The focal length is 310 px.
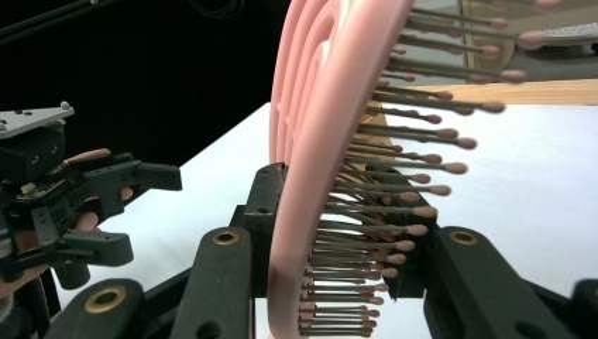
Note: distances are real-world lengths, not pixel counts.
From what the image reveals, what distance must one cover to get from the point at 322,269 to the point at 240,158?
1.491ft

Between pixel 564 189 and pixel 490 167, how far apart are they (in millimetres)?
61

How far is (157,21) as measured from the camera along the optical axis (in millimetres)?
1221

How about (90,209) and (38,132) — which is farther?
(90,209)

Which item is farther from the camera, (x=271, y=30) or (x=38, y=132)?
(x=271, y=30)

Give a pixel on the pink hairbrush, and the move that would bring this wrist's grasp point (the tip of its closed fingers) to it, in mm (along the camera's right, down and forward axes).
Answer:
(316, 141), offset (-6, -13, -59)

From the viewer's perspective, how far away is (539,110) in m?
0.334

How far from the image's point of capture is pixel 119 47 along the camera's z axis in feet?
3.677

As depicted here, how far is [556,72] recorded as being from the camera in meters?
1.443

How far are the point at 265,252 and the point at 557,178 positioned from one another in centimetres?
29.1

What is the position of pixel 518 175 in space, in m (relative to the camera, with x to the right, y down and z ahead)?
(0.200, 0.005, 0.275)

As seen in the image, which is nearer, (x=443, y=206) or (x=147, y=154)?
(x=443, y=206)

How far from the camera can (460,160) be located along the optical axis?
0.320 m

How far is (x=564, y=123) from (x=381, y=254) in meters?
0.339

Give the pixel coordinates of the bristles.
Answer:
(416, 191)

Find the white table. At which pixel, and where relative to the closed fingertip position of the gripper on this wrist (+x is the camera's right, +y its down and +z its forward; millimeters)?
[536, 184], offset (196, 4, 148)

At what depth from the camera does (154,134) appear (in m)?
1.299

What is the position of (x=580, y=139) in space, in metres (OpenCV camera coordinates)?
(0.263, -0.029, 0.283)

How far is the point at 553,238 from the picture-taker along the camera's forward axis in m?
0.219

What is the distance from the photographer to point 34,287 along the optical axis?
0.288m
